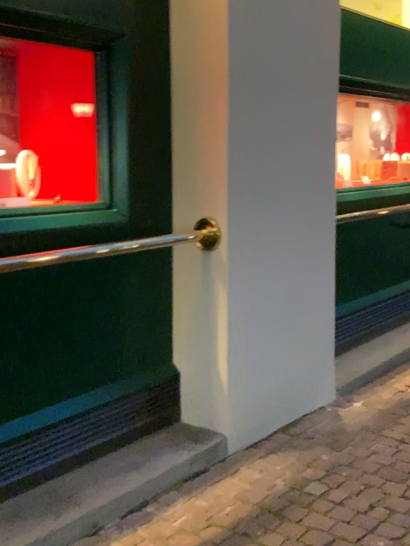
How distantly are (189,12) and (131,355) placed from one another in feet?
4.91

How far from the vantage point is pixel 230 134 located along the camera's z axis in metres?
3.07

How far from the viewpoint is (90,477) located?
9.23 ft

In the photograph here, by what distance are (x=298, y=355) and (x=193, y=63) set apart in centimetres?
155

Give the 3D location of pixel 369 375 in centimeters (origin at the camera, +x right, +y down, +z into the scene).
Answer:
(99, 61, 433)

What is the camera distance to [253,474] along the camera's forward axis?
3054 millimetres

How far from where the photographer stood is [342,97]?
4500mm

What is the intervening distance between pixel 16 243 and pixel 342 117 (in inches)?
105

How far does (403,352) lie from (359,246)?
0.75m

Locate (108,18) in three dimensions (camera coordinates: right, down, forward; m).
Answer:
(-0.38, -1.00, 2.82)

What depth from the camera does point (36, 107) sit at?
3.22 meters

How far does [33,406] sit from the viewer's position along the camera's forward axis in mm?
2776

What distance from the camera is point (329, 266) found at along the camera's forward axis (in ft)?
12.2

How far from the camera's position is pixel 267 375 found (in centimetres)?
350

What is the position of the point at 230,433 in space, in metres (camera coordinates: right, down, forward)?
(0.12, 0.72, 3.29)

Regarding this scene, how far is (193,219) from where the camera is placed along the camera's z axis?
3.20 metres

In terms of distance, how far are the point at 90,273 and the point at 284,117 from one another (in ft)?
3.92

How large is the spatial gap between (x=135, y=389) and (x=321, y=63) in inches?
70.1
